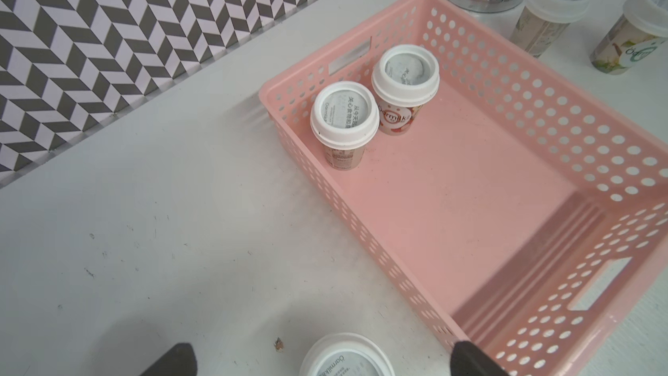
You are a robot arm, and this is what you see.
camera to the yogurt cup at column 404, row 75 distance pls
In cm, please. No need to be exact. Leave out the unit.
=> 30
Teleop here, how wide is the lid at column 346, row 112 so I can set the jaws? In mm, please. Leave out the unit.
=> 68
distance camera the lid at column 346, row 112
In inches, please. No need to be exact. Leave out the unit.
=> 11
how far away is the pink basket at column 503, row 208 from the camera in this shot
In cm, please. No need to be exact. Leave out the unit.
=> 31
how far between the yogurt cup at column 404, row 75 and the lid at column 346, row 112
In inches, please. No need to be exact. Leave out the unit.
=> 3
